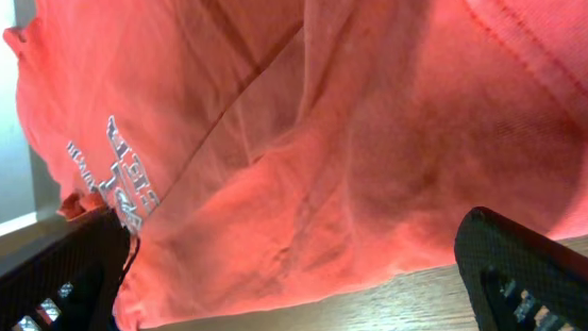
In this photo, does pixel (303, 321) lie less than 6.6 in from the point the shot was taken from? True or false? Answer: false
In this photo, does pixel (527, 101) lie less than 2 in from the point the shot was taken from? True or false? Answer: false
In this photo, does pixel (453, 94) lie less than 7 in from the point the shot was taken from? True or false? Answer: true
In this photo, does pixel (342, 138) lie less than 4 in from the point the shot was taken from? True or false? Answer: false
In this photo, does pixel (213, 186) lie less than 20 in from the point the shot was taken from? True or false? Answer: true
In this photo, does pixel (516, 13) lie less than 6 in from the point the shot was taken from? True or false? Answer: true
